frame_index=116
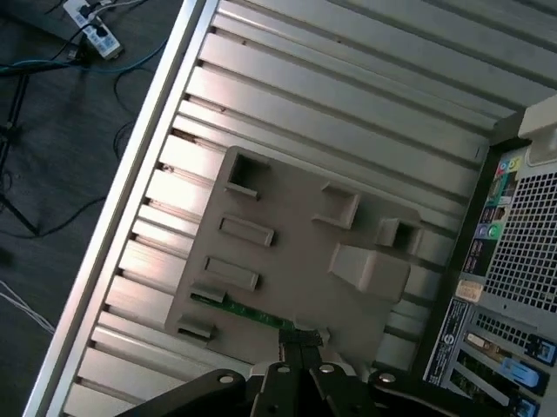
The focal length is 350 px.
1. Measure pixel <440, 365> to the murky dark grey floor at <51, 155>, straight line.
about 1302 millimeters
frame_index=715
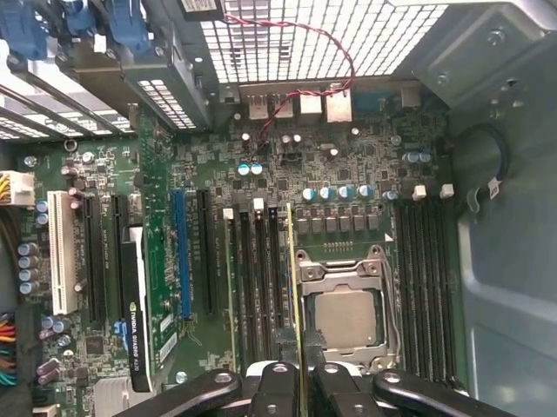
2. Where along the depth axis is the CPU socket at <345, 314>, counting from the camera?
about 246 millimeters
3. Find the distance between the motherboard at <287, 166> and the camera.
about 255 millimeters
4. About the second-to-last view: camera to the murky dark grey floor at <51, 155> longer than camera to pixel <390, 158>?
yep
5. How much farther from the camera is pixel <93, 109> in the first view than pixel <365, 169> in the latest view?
927 millimeters
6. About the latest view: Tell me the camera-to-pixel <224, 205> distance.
about 253 millimeters
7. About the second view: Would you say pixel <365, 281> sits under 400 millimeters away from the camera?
yep
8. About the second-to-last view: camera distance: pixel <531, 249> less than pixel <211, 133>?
yep
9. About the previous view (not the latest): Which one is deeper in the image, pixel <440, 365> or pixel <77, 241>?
pixel <77, 241>
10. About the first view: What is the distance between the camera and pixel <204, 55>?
about 369 millimeters
